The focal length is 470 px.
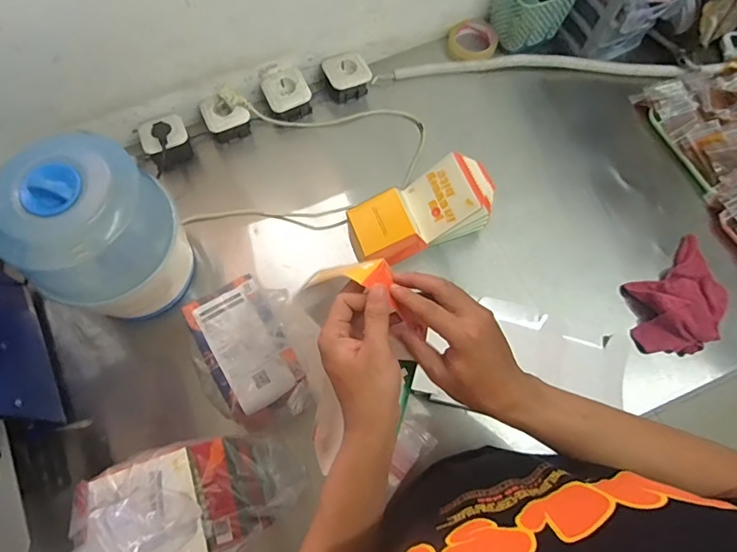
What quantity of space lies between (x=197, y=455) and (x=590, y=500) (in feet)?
1.316

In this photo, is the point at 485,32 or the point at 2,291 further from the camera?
the point at 485,32

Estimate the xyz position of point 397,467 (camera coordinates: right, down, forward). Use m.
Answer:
(0.039, 0.271, 0.664)

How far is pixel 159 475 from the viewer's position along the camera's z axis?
482 millimetres

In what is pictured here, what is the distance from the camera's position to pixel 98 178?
560 mm

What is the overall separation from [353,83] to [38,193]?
22.95 inches

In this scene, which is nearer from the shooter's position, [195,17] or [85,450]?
[195,17]

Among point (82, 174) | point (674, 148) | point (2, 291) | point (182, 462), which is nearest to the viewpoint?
point (182, 462)

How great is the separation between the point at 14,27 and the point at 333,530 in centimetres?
76.9

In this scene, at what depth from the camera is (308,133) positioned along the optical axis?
3.280ft

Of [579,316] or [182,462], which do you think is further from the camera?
[579,316]

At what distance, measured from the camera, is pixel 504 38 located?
3.260 feet

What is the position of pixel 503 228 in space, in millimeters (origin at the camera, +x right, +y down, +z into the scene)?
(229, -81, 823)

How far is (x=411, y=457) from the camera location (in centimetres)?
67.6

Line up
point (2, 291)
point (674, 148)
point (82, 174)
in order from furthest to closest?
point (674, 148), point (2, 291), point (82, 174)

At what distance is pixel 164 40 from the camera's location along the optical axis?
2.409 feet

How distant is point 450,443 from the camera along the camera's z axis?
692mm

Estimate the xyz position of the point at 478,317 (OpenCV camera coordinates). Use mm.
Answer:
(92, 36, 402)

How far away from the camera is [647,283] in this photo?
0.800 metres

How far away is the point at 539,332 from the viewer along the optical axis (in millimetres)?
760

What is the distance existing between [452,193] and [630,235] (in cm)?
33.9

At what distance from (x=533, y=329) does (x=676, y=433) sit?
34.1cm

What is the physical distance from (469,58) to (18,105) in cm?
84.8
